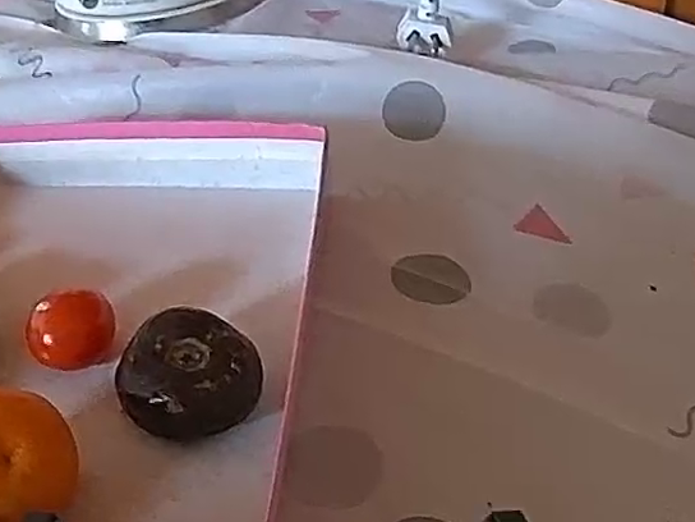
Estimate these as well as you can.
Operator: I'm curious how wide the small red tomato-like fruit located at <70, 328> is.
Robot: The small red tomato-like fruit located at <70, 328>: about 0.030m.
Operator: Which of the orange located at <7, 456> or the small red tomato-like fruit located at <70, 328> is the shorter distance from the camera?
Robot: The nearer one is the orange.
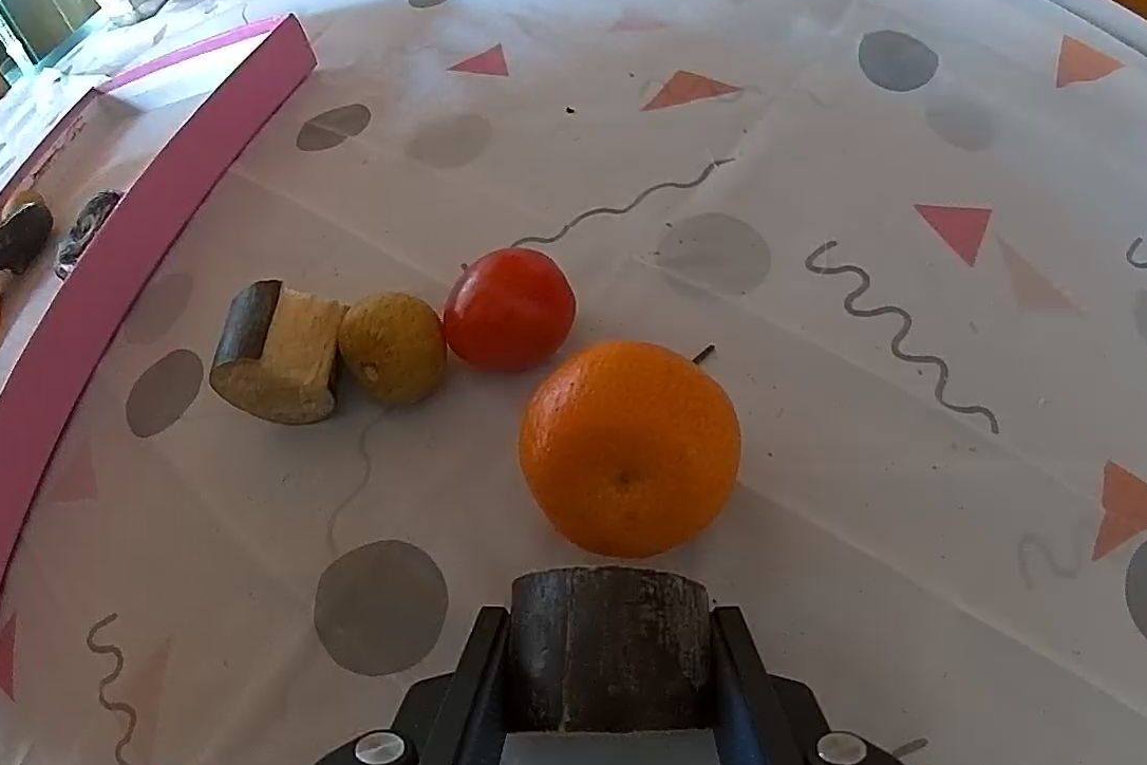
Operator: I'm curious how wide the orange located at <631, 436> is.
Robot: The orange located at <631, 436>: about 0.038m.
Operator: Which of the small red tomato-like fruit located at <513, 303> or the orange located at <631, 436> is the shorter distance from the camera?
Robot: The nearer one is the orange.
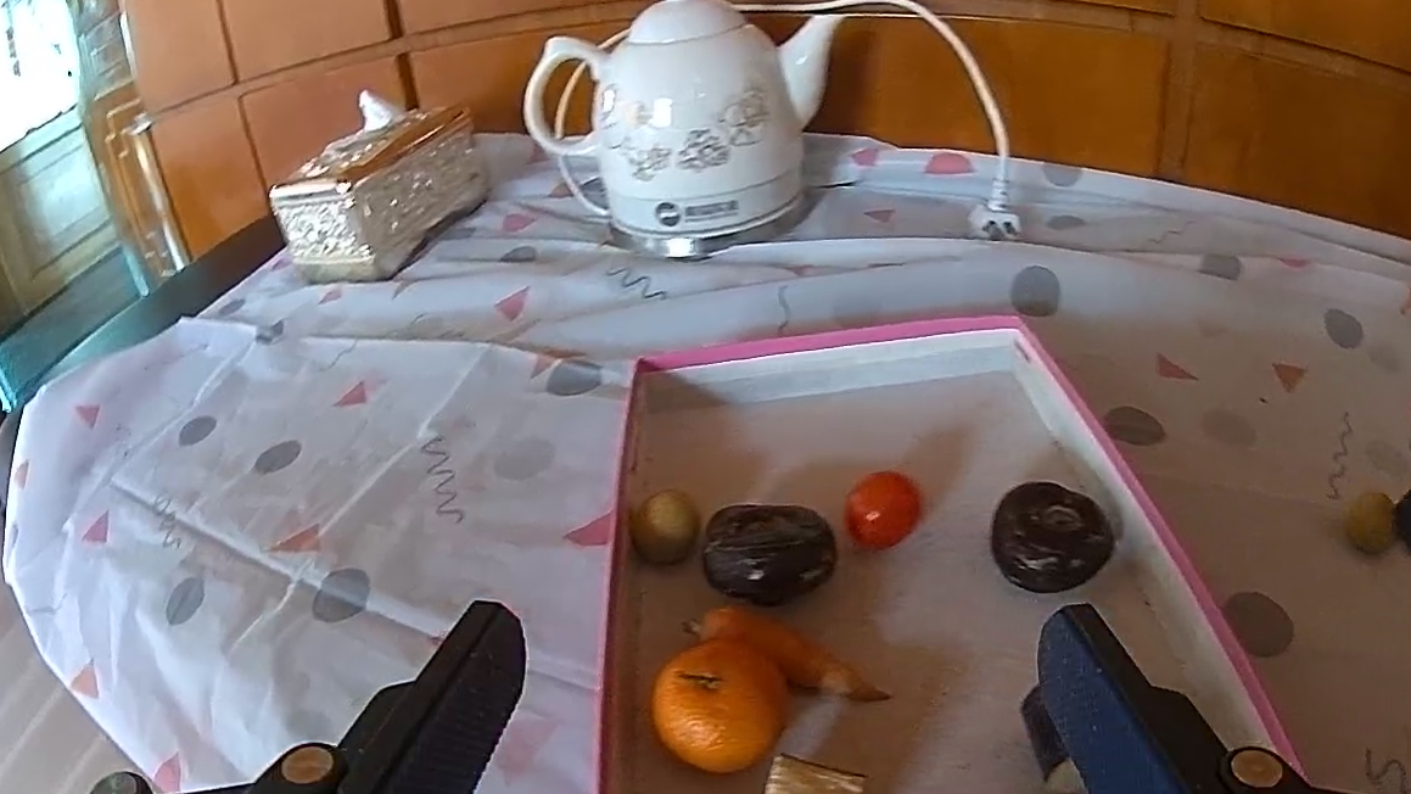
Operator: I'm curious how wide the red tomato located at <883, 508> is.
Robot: The red tomato located at <883, 508>: about 0.028m.
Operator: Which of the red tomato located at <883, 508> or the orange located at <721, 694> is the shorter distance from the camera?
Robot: The nearer one is the orange.
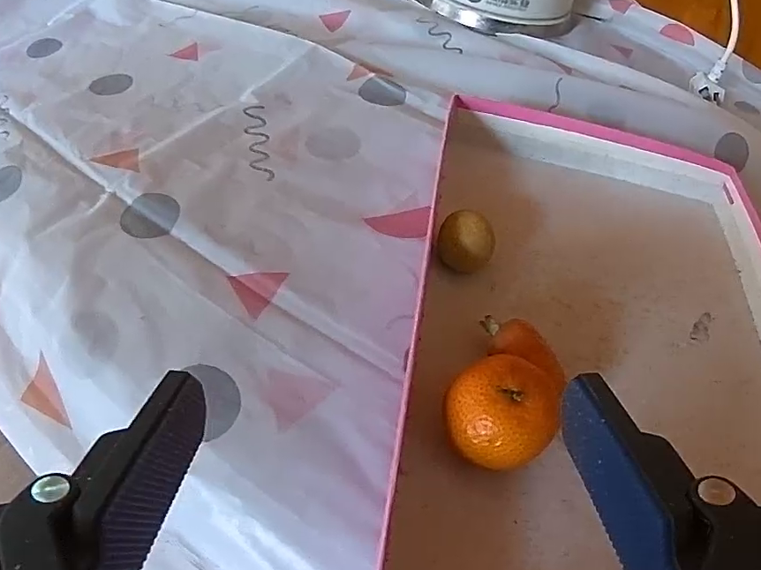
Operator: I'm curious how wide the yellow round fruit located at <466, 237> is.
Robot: The yellow round fruit located at <466, 237>: about 0.024m.
